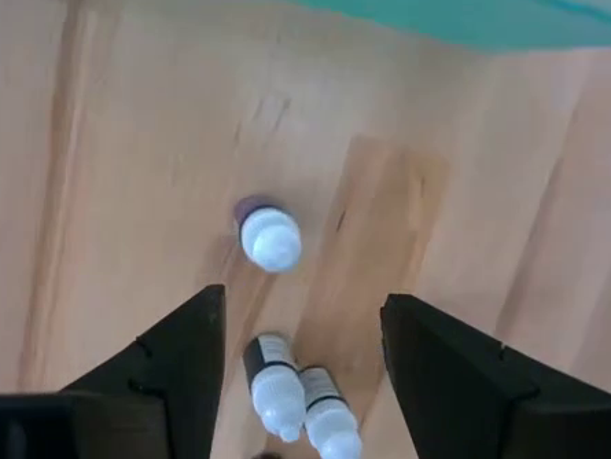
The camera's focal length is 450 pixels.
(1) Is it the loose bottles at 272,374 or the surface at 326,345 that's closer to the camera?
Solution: The loose bottles at 272,374
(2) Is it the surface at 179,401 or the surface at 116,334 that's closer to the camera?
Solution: The surface at 179,401
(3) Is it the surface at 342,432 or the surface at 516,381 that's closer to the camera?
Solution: The surface at 516,381
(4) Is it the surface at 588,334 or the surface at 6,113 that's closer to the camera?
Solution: The surface at 6,113
